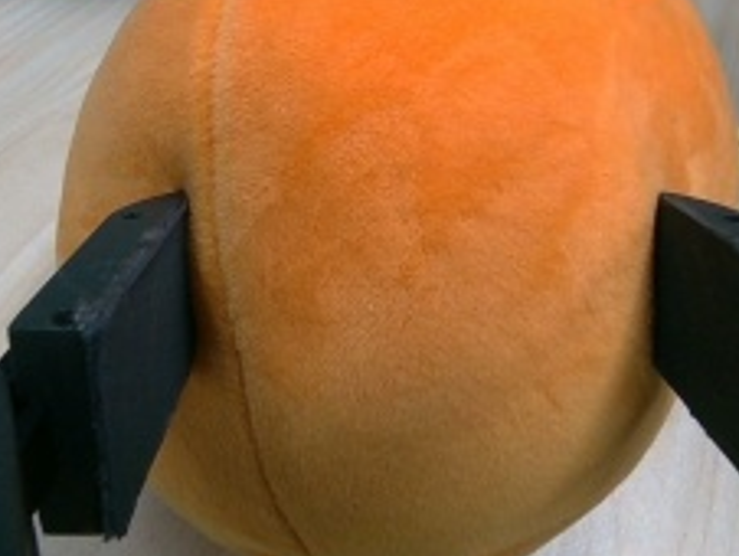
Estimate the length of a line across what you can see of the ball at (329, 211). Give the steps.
Actual size ≈ 8.1 cm
Edges: (76, 127), (650, 319)
Size in pixels = √((650 - 76)² + (319 - 127)²) = 605 px
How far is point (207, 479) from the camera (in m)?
0.085
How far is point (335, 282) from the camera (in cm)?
7.7
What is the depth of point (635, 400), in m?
0.087
